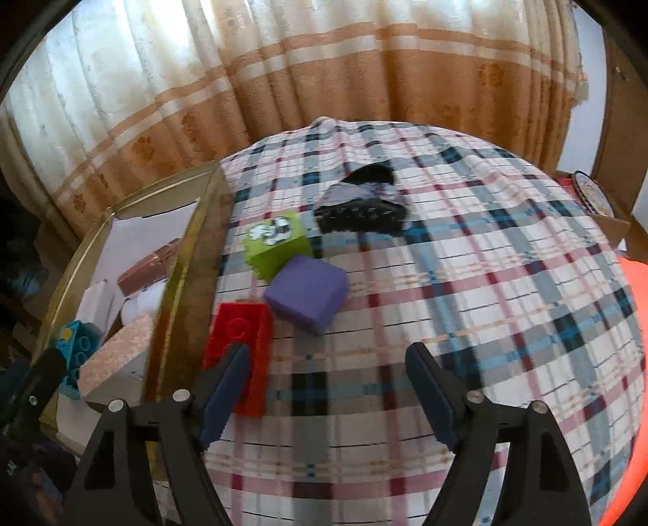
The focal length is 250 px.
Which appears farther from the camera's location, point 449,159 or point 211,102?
point 211,102

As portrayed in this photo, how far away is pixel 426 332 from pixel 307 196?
17.0 cm

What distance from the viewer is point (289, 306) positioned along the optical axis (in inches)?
5.38

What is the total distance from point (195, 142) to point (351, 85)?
379 mm

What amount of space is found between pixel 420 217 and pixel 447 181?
6.4 cm

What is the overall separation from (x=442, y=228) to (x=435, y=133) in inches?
7.40

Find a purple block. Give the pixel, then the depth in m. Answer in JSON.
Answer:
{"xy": [308, 291], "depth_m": 0.139}

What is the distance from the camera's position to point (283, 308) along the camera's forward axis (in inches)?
5.46

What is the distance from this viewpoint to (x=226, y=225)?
0.23m

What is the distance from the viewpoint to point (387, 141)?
273mm

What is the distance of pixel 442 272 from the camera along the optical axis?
15.1 centimetres

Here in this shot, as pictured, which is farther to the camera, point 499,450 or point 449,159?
point 449,159

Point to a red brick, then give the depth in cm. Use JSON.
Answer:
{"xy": [261, 353], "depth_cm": 12.9}

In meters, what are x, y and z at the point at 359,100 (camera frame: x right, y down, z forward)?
(0.068, -0.369, 0.417)

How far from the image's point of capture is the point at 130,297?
13.4cm

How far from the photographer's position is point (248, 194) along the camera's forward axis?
26.2 cm

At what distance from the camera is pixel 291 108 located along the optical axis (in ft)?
1.45

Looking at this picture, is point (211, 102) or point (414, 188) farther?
point (211, 102)

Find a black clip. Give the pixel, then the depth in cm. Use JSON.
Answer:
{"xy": [361, 206], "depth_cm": 16.7}

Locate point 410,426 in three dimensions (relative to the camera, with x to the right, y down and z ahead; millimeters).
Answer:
(41, 72, 101)

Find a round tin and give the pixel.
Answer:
[593,194]

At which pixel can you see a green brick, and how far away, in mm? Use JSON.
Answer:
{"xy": [278, 243], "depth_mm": 153}

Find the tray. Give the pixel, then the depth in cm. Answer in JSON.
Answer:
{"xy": [178, 275], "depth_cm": 13.4}
